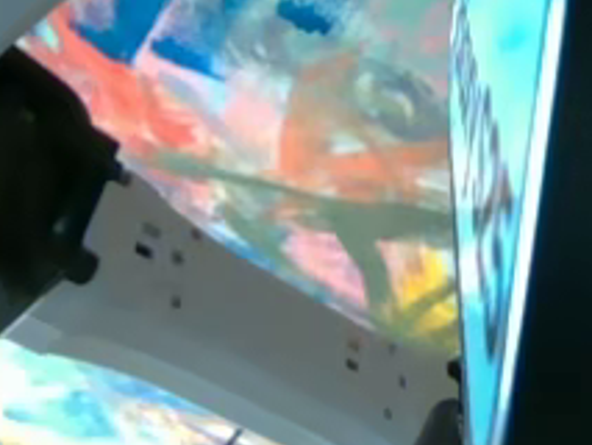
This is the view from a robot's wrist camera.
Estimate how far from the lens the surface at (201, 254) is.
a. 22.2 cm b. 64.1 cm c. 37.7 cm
c
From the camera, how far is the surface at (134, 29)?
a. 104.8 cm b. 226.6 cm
a
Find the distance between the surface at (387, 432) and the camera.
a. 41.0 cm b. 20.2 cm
a
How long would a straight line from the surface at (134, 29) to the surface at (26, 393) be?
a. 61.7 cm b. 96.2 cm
b
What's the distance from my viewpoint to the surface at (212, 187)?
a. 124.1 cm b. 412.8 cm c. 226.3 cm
a
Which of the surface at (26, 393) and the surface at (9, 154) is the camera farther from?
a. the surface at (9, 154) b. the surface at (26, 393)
b
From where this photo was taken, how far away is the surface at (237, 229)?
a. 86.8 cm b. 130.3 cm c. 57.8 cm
b
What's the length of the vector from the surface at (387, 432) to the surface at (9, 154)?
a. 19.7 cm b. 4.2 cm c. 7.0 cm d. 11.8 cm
a
